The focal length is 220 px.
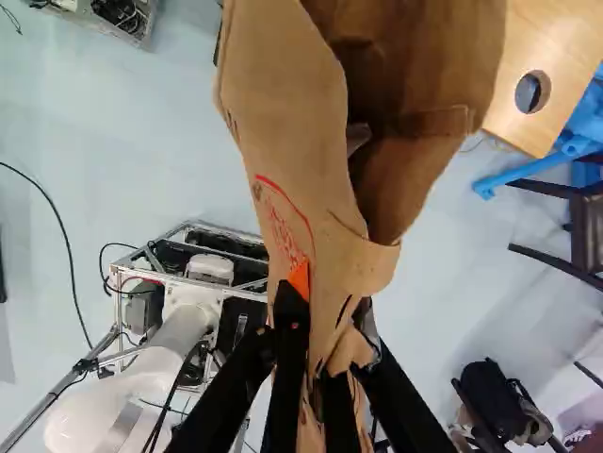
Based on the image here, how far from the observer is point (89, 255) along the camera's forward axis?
4.167ft

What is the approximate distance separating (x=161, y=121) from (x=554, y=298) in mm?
2650

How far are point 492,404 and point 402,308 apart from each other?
2.906ft

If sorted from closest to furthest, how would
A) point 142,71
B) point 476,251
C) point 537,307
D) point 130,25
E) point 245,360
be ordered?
point 245,360
point 130,25
point 142,71
point 476,251
point 537,307

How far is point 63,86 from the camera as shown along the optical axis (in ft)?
3.153

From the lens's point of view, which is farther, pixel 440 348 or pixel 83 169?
pixel 440 348

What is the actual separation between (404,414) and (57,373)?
260.8cm

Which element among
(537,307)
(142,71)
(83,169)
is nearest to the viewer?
(142,71)

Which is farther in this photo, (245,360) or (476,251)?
(476,251)

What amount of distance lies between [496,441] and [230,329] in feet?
5.832

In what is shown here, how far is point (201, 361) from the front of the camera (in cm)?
87.7

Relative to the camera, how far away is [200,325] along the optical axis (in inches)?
28.34

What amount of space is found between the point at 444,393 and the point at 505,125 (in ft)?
7.073

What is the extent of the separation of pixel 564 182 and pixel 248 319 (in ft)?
6.004

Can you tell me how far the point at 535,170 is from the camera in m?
1.052

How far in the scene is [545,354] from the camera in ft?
5.694

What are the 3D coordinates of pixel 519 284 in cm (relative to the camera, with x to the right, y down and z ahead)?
(139.2, 31.6, 147.4)

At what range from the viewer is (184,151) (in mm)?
1096

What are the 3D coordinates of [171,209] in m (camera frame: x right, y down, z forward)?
(-0.744, -0.144, 1.206)

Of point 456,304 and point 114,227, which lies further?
point 456,304

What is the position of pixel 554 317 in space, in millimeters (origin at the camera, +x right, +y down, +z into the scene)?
(1795, 591, 1600)

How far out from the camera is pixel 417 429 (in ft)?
0.265

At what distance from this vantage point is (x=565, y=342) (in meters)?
1.704
